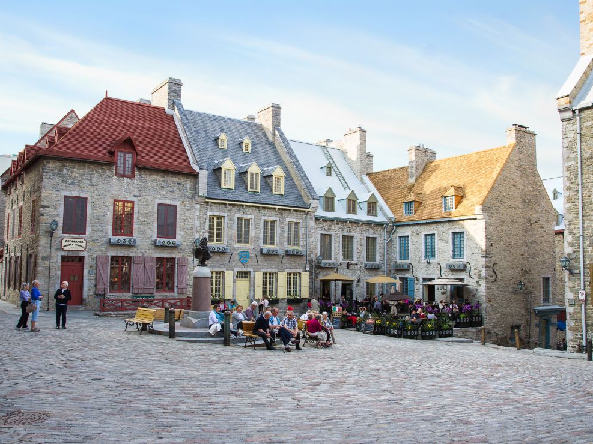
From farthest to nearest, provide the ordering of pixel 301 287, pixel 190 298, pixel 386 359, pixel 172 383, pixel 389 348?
pixel 301 287 → pixel 190 298 → pixel 389 348 → pixel 386 359 → pixel 172 383

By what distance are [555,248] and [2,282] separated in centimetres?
3396

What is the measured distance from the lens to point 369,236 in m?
33.4

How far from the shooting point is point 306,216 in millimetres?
30692

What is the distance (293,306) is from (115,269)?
10.2 m

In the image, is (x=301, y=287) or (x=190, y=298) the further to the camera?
(x=301, y=287)

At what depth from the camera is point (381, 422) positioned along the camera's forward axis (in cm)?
776

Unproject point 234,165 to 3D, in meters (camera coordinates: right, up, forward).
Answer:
(-3.39, 3.08, 28.96)

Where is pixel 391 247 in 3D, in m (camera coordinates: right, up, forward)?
(6.10, -1.64, 34.04)

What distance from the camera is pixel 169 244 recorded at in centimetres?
2576

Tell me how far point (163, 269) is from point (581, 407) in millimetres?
20147

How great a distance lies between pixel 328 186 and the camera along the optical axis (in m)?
32.5

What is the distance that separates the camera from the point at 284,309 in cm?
2917

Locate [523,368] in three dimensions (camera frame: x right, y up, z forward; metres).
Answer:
(5.89, -3.81, 13.78)

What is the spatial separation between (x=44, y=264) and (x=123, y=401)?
16659mm

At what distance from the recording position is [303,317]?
19018mm

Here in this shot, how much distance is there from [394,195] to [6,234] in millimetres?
24211

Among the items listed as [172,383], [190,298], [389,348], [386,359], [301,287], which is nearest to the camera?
[172,383]

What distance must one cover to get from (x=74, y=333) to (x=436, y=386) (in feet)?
36.9

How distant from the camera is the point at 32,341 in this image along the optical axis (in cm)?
1429

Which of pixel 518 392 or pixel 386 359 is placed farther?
pixel 386 359

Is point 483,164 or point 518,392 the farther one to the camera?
point 483,164

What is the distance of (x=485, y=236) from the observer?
93.4 ft
